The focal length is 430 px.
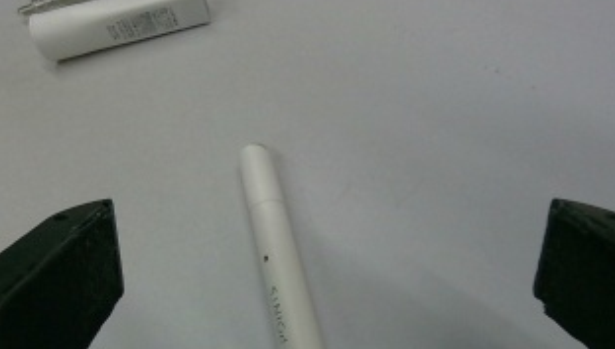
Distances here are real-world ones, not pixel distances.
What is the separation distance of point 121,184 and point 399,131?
0.371 feet

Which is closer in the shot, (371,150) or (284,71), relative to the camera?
(371,150)

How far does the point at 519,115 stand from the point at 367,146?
5.8cm

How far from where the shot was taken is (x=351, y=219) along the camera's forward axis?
0.487 ft

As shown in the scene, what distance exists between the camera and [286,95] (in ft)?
0.614

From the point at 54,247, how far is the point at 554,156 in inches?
6.07

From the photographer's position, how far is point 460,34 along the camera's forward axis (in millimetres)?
195

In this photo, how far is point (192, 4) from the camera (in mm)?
215

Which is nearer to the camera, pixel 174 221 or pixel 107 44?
pixel 174 221

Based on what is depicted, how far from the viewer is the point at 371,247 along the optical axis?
0.142 meters

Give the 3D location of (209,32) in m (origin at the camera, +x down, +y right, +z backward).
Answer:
(-0.074, -0.051, -0.221)

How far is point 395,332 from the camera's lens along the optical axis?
0.412 feet

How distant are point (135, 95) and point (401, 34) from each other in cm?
12.8

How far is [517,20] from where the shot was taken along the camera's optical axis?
19.4cm

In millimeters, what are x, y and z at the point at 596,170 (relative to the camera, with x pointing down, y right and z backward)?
(-1, 97, -148)

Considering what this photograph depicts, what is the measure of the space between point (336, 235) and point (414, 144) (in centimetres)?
4.8

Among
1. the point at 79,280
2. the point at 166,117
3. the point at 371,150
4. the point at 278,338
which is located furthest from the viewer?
the point at 166,117

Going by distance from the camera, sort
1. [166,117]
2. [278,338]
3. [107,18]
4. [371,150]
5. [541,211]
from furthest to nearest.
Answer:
[107,18]
[166,117]
[371,150]
[541,211]
[278,338]

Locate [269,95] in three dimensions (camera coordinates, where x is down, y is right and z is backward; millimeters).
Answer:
(-35, -17, -189)

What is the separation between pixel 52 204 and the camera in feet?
0.557

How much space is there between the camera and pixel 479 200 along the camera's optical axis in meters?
0.147

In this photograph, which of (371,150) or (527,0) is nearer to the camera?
(371,150)

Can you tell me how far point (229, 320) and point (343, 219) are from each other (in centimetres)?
5.0
